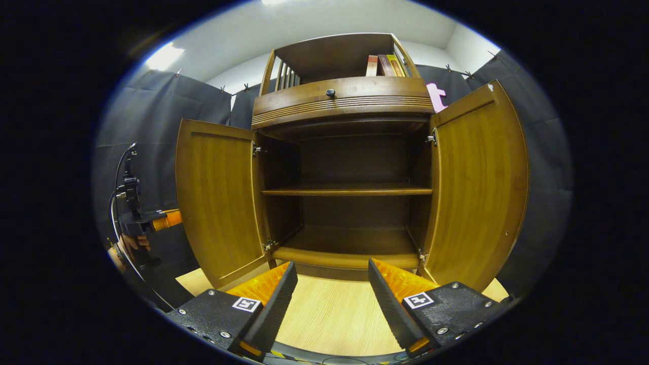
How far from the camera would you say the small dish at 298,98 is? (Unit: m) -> There isn't a small dish in this view.
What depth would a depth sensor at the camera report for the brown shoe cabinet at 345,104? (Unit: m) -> about 0.411 m
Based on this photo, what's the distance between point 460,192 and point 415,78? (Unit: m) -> about 0.406 m
